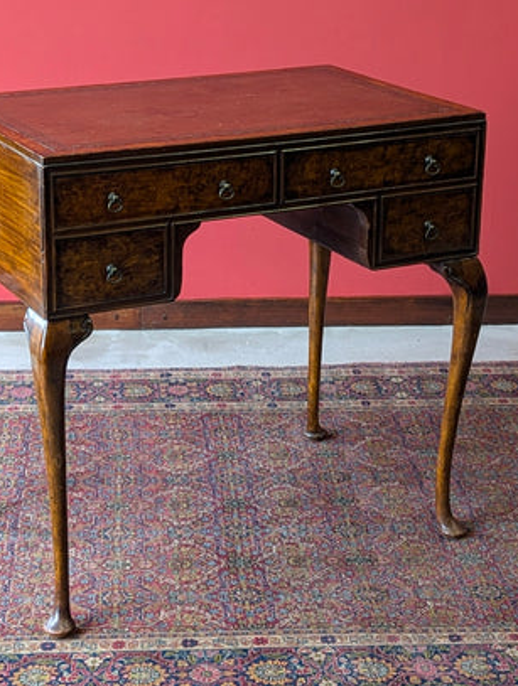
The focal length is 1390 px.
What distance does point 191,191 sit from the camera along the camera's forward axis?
244 centimetres

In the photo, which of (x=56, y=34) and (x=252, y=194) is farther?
(x=56, y=34)

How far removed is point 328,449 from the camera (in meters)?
3.39

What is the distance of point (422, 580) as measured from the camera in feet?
9.27

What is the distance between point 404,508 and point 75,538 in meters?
0.73

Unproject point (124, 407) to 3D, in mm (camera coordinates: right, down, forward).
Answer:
(-348, 165, 3586)

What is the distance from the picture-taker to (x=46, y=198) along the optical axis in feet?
7.51

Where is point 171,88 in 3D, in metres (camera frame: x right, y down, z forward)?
(-0.18, -0.53, 2.87)

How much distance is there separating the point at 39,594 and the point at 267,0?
76.9 inches

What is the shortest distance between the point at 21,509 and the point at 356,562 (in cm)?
75

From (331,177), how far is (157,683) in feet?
3.16

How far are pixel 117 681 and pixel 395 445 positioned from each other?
115cm

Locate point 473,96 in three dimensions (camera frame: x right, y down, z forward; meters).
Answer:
(0.63, -0.73, 4.09)

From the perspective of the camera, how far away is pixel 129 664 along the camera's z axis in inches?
99.6

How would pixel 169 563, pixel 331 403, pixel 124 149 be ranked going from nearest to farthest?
pixel 124 149 < pixel 169 563 < pixel 331 403

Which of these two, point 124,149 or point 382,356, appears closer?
point 124,149

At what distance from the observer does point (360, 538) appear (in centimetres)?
298

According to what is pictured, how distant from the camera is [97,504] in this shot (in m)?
3.10

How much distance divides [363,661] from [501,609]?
13.3 inches

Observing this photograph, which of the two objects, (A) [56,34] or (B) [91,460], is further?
(A) [56,34]

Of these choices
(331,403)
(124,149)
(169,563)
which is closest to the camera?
(124,149)

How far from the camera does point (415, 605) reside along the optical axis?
2734 mm

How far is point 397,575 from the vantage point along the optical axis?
9.33ft
